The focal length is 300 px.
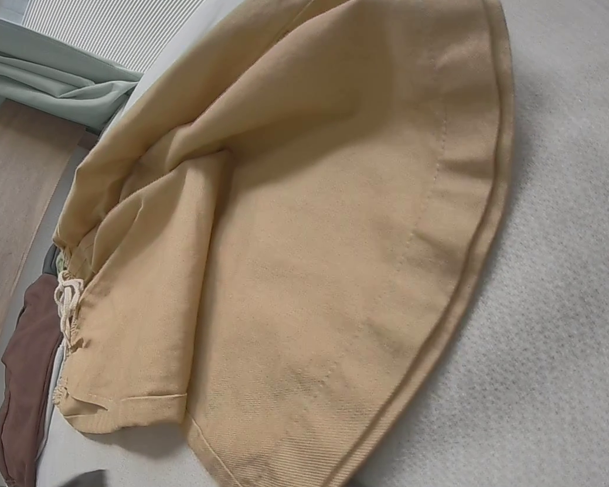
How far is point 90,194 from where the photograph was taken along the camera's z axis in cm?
22.5

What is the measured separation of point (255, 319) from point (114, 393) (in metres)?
0.119

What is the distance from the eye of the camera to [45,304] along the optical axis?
1.210ft

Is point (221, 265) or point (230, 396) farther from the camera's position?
point (221, 265)

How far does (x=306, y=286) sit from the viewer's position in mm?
113

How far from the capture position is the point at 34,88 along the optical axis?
2.747 feet

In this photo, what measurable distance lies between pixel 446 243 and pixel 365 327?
0.110 feet

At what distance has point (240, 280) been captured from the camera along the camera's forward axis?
0.136 m

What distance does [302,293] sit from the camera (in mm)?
113

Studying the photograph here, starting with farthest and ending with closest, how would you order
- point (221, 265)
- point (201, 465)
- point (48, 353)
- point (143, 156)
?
point (48, 353), point (143, 156), point (221, 265), point (201, 465)

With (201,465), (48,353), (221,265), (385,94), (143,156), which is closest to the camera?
(201,465)

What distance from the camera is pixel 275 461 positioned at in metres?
0.082

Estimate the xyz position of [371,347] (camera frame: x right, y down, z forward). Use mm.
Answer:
(20, 29, 87)

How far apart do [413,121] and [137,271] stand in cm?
19.5

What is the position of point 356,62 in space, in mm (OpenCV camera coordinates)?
(26, -77, 130)

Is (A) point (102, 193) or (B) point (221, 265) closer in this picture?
(B) point (221, 265)

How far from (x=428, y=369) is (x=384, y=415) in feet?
0.055

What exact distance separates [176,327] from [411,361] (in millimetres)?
107

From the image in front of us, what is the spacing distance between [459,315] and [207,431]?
0.102 meters

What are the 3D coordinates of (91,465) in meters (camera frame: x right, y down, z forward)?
(-0.152, 0.163, 0.148)

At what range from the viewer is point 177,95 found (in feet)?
0.563

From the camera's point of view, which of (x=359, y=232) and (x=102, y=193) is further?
(x=102, y=193)

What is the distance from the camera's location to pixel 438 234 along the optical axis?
9.1cm
